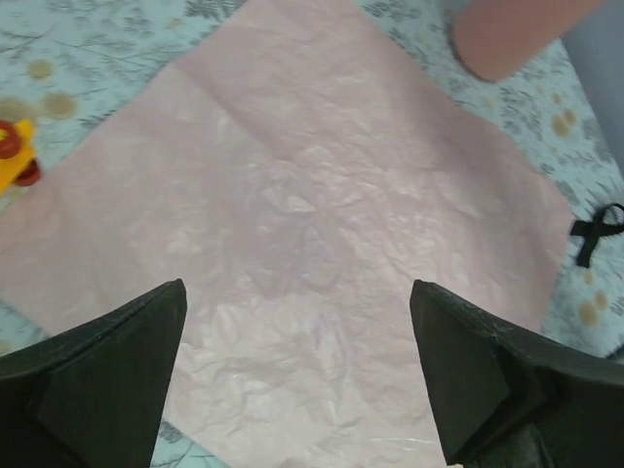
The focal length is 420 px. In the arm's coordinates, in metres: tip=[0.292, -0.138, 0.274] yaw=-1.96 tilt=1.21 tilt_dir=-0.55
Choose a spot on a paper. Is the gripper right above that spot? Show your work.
Paper: at (292, 180)
Spot straight below the gripper: (190, 339)
Offset right in the image ~ 0.095 m
Offset up in the image ~ 0.170 m
Image right, in the arm's axes = (cos(yaw), sin(yaw)) = (cos(-1.96), sin(-1.96)) = (-0.379, -0.925)
Image up, in the arm's axes = (-sin(yaw), cos(yaw)) = (0.925, -0.379)
Move = offset right * image right + offset up * image up = 0.095 * (-0.379, -0.925) + 0.170 * (0.925, -0.379) = (0.121, -0.152) m
Target = tip + move = (0.292, -0.138) + (0.121, -0.152) = (0.413, -0.290) m
Length of the move = sqrt(0.121**2 + (-0.152)**2) = 0.194 m
Lined up (within 0.02 m)? 0.194 >= 0.02, so no
